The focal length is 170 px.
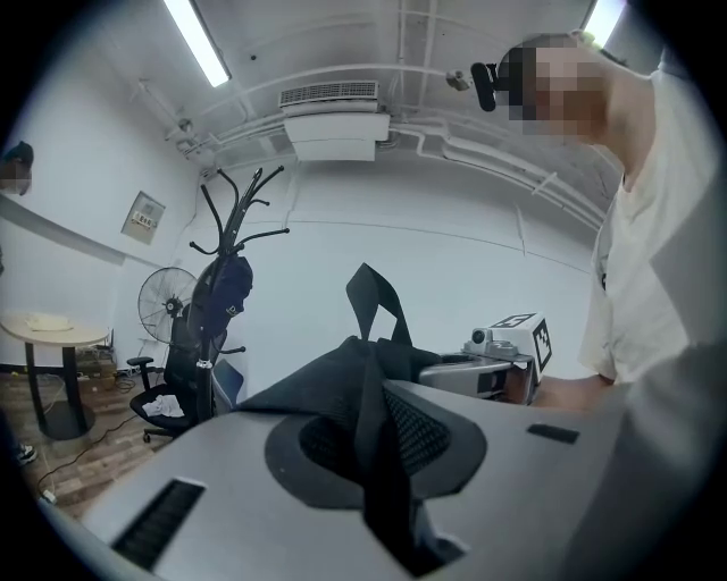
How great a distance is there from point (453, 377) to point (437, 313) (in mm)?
1386

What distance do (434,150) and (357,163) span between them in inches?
33.40

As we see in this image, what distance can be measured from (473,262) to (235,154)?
3.262 m

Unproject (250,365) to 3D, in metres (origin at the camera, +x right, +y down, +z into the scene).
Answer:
(-1.102, 0.717, 1.396)

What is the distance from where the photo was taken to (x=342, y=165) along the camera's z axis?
5.553 ft

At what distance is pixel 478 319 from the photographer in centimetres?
136.6

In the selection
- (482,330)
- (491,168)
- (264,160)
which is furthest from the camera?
(264,160)

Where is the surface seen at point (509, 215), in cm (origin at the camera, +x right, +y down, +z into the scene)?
(164.7, -87.8, 151.8)

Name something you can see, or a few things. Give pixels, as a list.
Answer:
- backpack [340, 375]

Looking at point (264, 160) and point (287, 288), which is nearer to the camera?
point (287, 288)

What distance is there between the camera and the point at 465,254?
145.9 centimetres

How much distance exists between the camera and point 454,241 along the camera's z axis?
4.869 ft

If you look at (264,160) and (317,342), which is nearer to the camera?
(317,342)

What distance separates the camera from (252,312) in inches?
58.43

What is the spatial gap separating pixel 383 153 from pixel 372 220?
96.5 cm

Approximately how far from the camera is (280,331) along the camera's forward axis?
144.0 cm

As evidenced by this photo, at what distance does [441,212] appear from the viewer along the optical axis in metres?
1.535

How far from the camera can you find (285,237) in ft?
5.232
